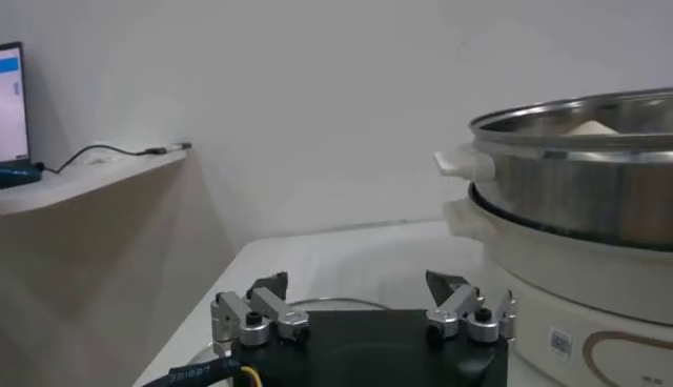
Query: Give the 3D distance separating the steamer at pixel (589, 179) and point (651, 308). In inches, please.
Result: 3.6in
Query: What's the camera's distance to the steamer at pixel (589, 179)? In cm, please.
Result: 22.9cm
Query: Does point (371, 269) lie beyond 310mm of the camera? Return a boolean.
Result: true
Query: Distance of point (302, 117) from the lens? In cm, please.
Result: 68.8cm
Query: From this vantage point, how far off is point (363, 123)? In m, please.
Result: 0.677m
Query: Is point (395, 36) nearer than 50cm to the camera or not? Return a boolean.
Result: false
